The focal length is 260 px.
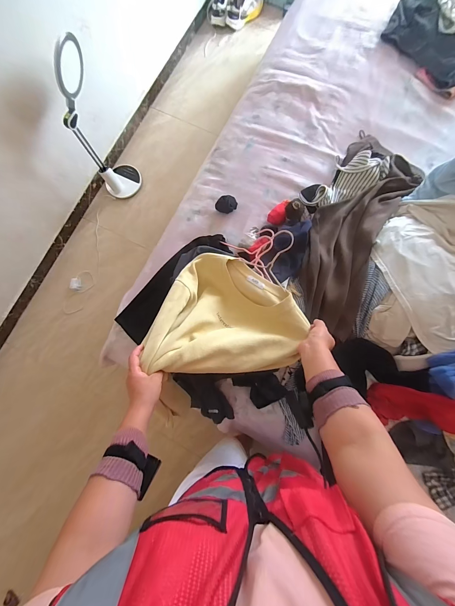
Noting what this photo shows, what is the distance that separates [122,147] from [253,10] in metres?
1.073

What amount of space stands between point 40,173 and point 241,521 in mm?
1437

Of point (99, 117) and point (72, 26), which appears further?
point (99, 117)

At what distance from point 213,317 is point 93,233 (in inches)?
43.22

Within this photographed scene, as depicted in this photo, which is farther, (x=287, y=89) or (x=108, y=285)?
(x=108, y=285)

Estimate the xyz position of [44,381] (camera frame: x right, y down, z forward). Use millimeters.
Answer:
(-960, 413, 1359)

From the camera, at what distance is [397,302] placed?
0.674m

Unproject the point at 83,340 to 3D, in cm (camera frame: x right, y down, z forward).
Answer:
(-80.2, 21.1, 144.6)

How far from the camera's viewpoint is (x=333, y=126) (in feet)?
3.030

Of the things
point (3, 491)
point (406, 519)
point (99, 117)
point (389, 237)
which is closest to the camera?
point (406, 519)

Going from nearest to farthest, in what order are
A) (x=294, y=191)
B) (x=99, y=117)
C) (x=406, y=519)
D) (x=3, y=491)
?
(x=406, y=519) < (x=294, y=191) < (x=99, y=117) < (x=3, y=491)

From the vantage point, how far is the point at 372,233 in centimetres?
72.6

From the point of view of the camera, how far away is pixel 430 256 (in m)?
0.670

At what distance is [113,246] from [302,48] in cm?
122.9

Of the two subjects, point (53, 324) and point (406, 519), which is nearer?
point (406, 519)

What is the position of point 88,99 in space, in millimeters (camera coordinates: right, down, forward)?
(-608, -891, 1138)

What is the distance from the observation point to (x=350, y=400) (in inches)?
16.74

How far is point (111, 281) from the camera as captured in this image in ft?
4.945

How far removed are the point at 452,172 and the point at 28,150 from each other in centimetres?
149.2

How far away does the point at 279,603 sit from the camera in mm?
190

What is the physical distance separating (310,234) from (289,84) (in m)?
0.590

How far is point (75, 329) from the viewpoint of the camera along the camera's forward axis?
1.437m

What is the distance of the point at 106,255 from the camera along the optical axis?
1470mm
